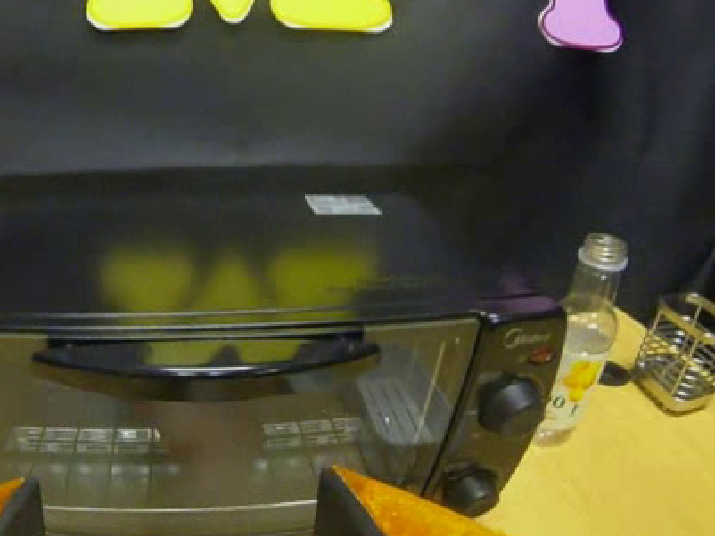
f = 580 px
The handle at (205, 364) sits 197 mm from the camera.
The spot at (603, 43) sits 655 mm from the camera.
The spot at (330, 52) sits 555 mm from the camera.
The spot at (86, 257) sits 269 mm from the camera.
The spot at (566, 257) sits 756 mm from the camera.
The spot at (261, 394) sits 204 mm from the camera.
